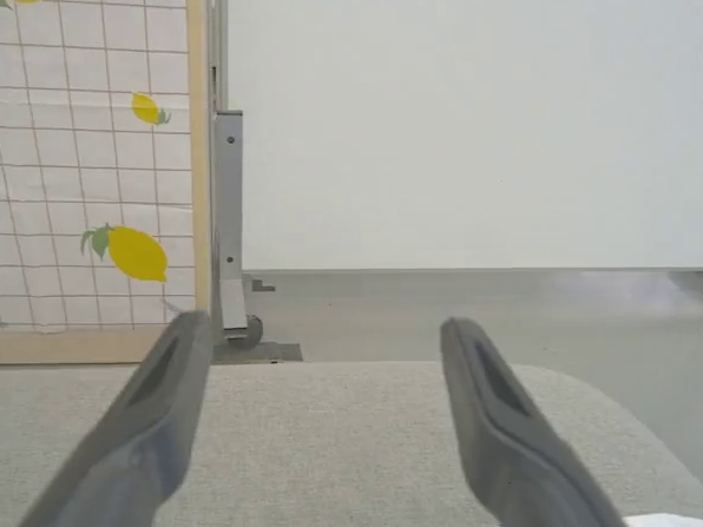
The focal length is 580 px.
The point at (323, 420) appears at a camera distance of 345 millimetres.
The estimated depth of the point at (684, 283) from the camera is 1278 millimetres.
Measured from the camera, the closer of the point at (643, 147) and the point at (202, 179) is the point at (202, 179).
